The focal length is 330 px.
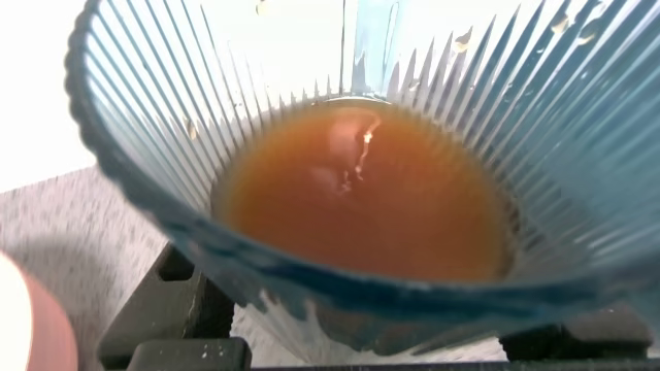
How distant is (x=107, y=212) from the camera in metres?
0.258

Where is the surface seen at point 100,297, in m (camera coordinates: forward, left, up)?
(0.220, 0.149, -0.076)

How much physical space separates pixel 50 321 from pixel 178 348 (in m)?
0.144

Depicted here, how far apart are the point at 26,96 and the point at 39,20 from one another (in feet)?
0.197

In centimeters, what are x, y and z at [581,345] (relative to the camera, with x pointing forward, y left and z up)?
(6.6, -5.2, -3.2)

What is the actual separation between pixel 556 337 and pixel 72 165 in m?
0.344

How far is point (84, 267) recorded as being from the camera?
0.234 m

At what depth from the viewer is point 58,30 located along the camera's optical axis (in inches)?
8.31

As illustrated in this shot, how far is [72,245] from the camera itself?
24.5cm

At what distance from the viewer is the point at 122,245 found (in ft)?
0.788

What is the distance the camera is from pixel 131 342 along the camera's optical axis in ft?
0.214

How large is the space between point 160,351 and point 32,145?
0.289m

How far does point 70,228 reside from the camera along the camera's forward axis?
0.832 feet

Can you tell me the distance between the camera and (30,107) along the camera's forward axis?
24.0cm

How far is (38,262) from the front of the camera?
240 mm

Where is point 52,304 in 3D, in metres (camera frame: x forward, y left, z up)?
(0.167, 0.138, -0.061)

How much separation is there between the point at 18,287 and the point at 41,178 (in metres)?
0.169
